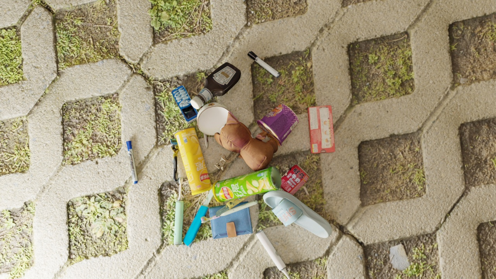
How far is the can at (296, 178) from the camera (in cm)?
113.3
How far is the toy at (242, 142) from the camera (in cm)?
112.4
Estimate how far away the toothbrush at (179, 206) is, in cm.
117.1
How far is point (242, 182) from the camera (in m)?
1.061
